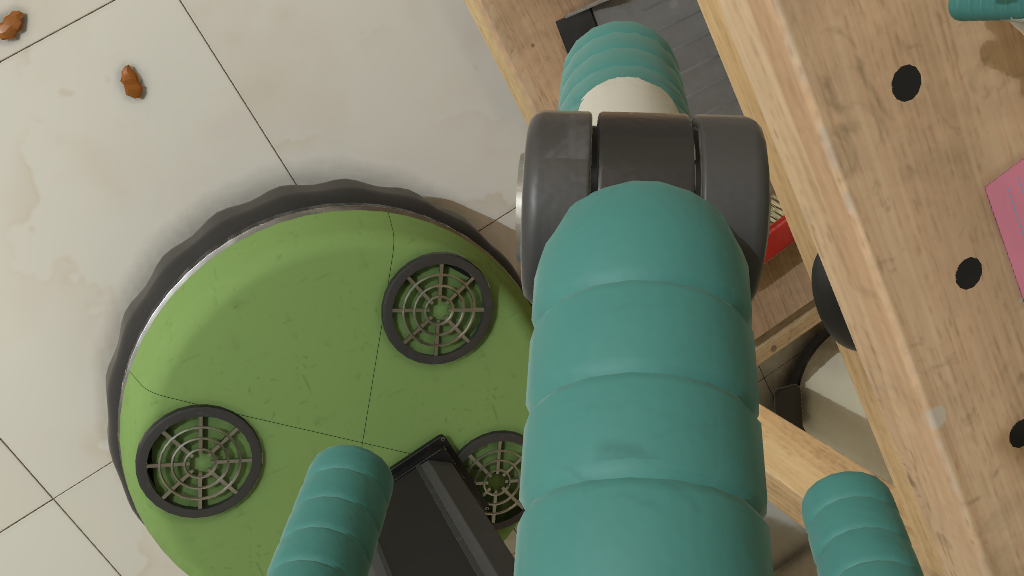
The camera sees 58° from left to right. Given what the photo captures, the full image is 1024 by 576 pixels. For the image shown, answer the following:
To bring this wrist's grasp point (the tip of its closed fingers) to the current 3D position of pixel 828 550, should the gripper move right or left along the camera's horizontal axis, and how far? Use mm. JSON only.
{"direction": "right", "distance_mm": 33}

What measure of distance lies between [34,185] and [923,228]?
1045 millimetres

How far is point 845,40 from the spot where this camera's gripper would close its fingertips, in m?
0.386

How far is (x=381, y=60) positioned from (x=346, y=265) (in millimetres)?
342

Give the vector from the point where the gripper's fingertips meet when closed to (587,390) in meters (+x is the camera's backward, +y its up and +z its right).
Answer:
(0.080, 0.011, -0.009)

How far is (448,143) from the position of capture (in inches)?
51.38

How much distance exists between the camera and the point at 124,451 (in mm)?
1066

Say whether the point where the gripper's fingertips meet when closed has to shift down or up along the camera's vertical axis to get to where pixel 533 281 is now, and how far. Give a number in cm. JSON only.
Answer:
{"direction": "up", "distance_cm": 1.7}

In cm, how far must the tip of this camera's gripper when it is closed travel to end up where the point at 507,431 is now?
105.4

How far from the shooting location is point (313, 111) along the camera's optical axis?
123.4 cm

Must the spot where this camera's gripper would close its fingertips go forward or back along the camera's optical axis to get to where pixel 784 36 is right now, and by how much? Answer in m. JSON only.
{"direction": "forward", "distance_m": 0.317}

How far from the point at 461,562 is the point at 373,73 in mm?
669

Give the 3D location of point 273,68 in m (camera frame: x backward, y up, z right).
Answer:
(-1.204, 0.288, -0.312)

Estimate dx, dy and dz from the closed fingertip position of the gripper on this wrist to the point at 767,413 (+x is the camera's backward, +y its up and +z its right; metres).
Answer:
(-0.985, -0.136, 0.297)

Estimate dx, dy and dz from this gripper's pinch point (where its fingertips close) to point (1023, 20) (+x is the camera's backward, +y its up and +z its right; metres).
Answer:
(-0.225, 0.120, 0.185)

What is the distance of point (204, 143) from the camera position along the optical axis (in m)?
1.198

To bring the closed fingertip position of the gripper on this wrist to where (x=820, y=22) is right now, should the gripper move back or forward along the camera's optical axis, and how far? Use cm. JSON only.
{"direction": "forward", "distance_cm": 32.0}

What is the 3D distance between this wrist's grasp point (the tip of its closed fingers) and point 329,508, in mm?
43

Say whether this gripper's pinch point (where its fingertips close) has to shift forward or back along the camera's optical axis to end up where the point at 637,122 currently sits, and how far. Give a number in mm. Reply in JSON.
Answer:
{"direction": "back", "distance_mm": 68}

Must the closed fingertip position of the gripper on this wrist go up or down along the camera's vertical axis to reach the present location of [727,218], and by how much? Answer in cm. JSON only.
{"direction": "up", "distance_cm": 2.1}
